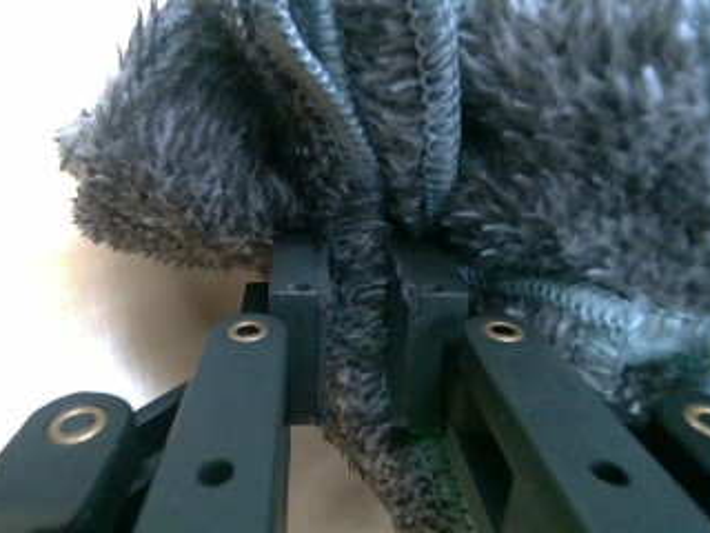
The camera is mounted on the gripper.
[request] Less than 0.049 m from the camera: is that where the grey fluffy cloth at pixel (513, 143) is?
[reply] Nope.
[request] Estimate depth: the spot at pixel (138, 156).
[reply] 0.090 m.
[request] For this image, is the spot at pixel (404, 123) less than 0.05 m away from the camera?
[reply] Nope.
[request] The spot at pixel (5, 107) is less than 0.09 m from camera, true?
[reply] Nope.
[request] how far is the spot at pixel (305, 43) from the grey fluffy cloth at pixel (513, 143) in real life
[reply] 0.039 m.
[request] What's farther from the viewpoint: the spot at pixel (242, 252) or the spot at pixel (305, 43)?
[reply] The spot at pixel (242, 252).
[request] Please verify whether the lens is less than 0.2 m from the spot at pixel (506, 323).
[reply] Yep.
